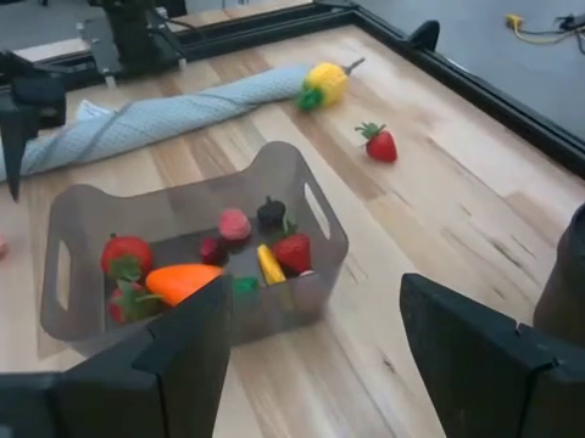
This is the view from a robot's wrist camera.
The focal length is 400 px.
For the spot at pixel x=174, y=405 and the spot at pixel x=490, y=65, which is farther from the camera? Answer in a sentence.
Answer: It's the spot at pixel x=490, y=65.
For the spot at pixel x=469, y=353 and the spot at pixel x=450, y=108, which is farther from the camera? Answer in a sentence.
Answer: It's the spot at pixel x=450, y=108.
For the spot at pixel x=213, y=181 and the spot at pixel x=89, y=68, which is farther from the camera? Answer in a sentence.
Answer: It's the spot at pixel x=89, y=68.
distance from camera to the spot at pixel x=475, y=172 in mm? Answer in a sentence.
Answer: The spot at pixel x=475, y=172 sits about 431 mm away.
